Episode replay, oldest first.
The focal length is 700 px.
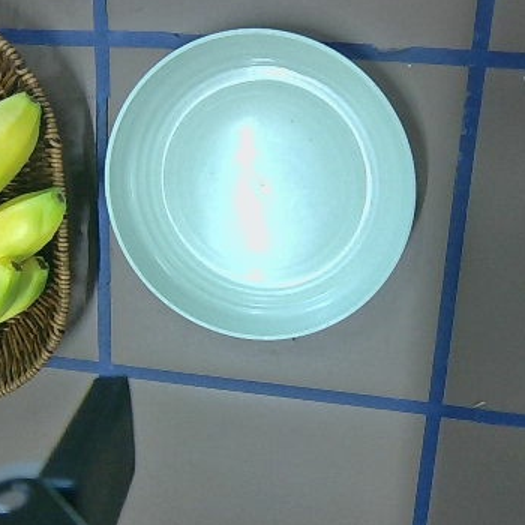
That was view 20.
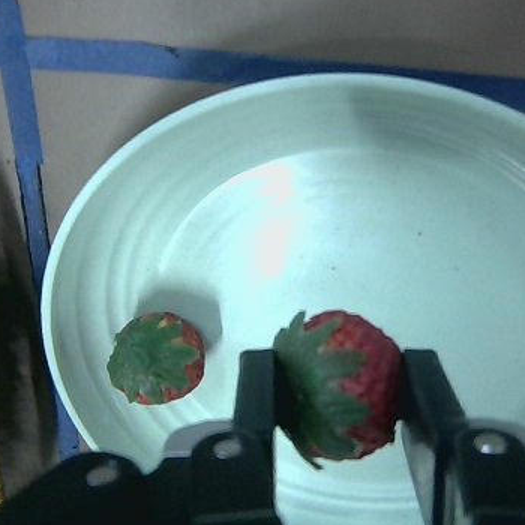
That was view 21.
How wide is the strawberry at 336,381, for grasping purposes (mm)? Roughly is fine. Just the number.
23
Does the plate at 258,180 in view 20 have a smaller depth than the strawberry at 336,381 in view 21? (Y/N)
N
